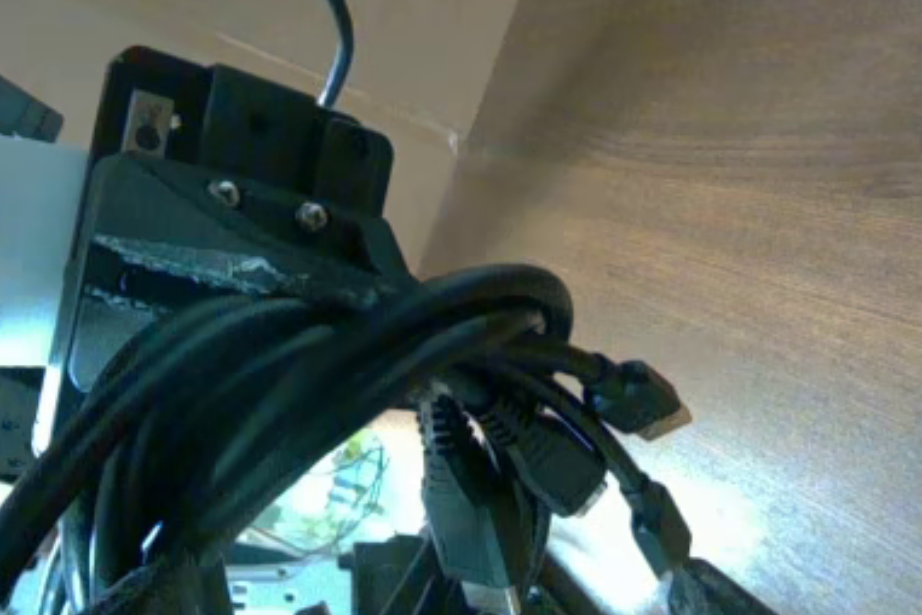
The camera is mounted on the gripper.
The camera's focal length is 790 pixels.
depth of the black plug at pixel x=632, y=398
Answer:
16.5 centimetres
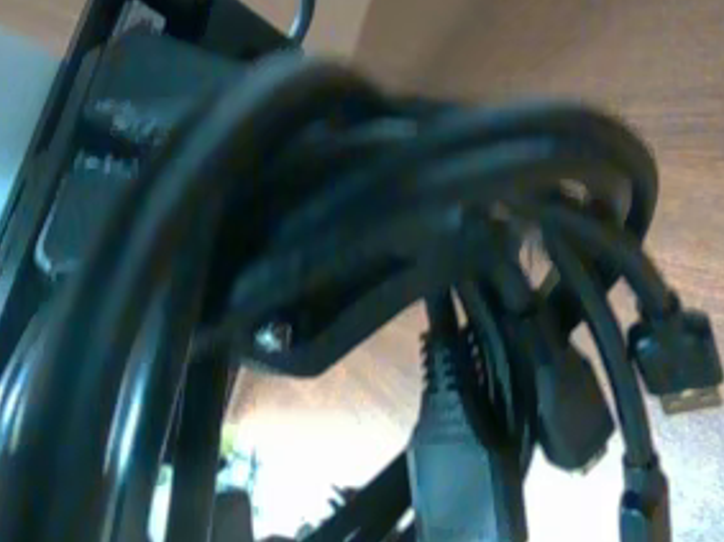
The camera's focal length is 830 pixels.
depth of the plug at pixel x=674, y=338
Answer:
15.6 centimetres
